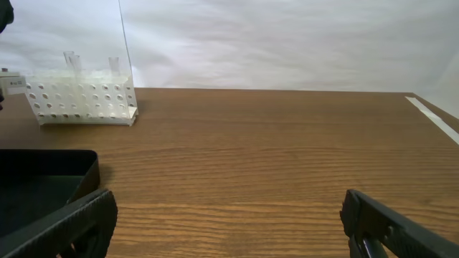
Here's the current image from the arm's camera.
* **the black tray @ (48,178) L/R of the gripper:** Left
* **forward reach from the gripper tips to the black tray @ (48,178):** 7.2 in
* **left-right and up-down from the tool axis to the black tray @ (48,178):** Left 10.2 in and down 5.6 in
